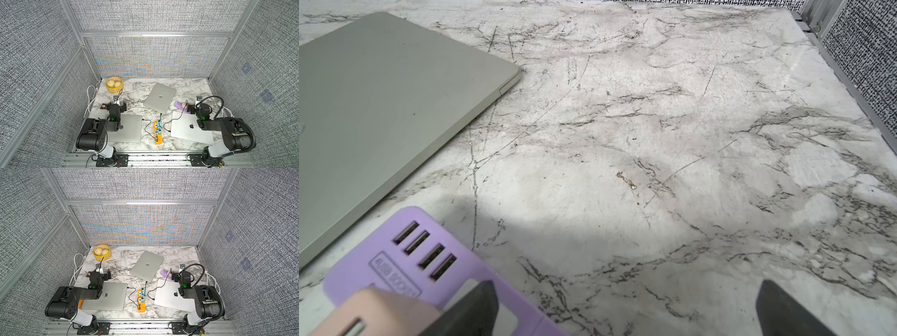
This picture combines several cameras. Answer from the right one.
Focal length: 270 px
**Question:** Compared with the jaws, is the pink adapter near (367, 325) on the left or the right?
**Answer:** Left.

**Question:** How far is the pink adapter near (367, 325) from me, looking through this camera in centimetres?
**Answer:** Roughly 8.0 cm.

